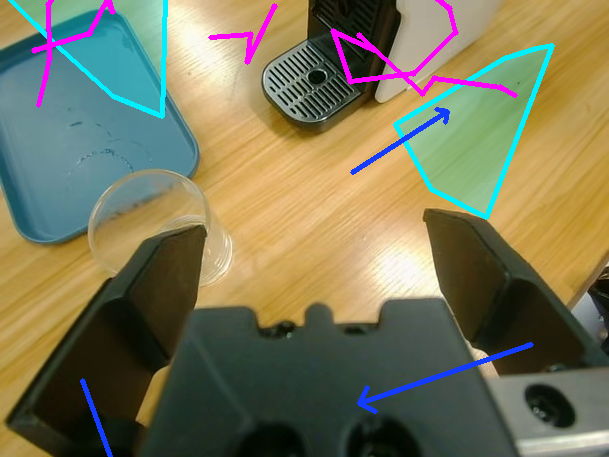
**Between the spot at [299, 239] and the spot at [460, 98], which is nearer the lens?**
The spot at [299, 239]

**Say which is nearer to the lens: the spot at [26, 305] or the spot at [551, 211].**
The spot at [26, 305]

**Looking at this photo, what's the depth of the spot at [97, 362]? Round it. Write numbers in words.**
Seven centimetres

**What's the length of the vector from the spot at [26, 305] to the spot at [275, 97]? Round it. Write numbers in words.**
Twenty-eight centimetres

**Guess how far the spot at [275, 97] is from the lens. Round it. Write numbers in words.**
Twenty-seven centimetres

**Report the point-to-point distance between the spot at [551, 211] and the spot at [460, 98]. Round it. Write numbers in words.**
Sixteen centimetres

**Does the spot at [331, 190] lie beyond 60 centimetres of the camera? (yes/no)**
No

